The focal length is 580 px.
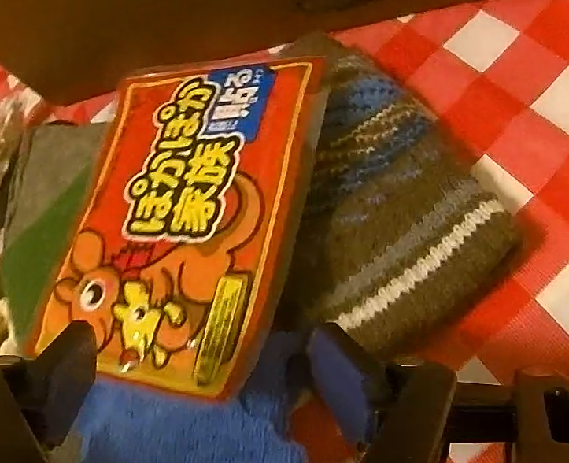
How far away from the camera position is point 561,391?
85 millimetres

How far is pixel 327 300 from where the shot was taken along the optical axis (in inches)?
7.99

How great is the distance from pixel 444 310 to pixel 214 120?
0.374 ft

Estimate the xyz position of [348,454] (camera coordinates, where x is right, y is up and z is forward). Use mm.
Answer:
(24, -77, 193)

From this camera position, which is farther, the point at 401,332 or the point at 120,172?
the point at 120,172

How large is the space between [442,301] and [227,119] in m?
0.107

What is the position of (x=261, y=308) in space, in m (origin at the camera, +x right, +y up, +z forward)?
(-0.007, -0.024, 0.185)

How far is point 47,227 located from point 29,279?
1.04 inches

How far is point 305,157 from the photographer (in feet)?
0.682

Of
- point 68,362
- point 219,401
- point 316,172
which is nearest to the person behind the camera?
point 68,362

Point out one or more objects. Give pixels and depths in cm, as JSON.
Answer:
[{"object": "striped knit sock", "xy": [401, 232], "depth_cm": 19.9}, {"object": "blue cloth", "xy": [189, 445], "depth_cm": 18.3}, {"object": "packet", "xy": [189, 216], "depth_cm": 21.2}]

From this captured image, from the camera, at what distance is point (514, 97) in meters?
0.219

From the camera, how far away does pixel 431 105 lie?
0.237 meters

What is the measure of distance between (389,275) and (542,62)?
0.364 ft

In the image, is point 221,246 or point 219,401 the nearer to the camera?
point 219,401

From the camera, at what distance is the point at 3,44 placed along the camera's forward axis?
32.5 cm

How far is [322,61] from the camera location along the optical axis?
8.83 inches

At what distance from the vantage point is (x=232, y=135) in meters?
0.221
